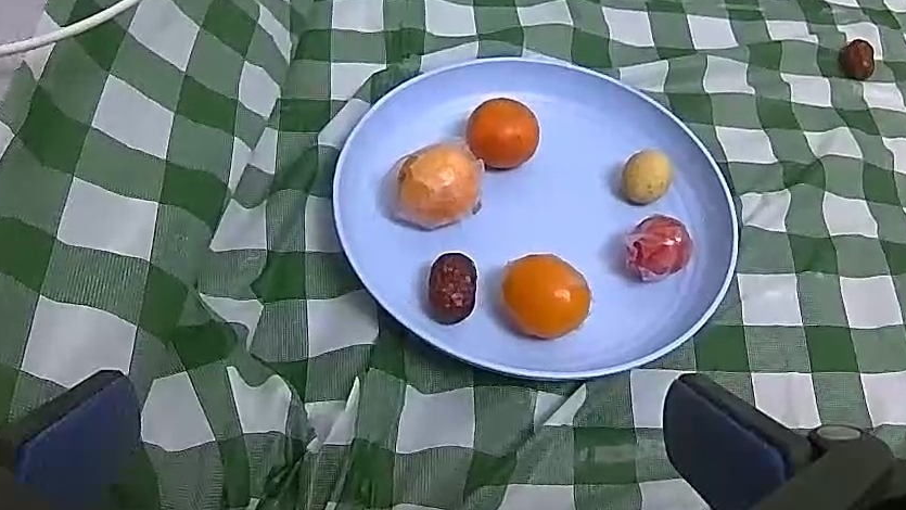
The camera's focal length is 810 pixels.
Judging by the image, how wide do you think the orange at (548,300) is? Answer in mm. Roughly 40 mm
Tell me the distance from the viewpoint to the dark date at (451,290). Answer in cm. Roughly 35.9 cm
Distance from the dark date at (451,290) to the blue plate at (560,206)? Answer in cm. Roughly 8.7 cm
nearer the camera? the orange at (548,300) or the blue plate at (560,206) The orange
